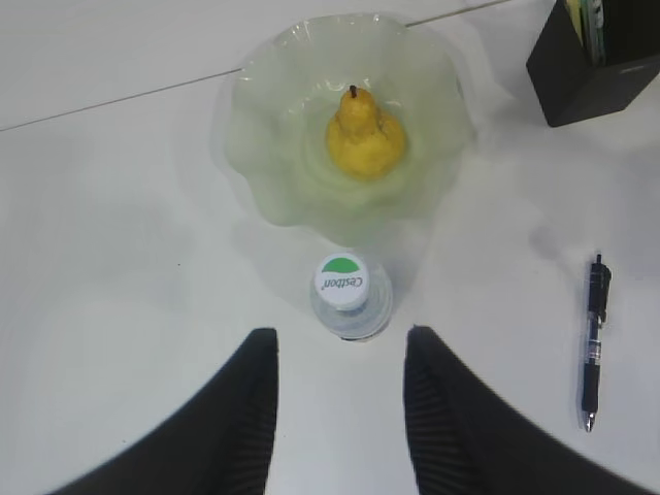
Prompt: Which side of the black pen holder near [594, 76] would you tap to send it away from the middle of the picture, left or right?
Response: Left

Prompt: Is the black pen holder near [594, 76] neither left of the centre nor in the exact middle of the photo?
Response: Yes

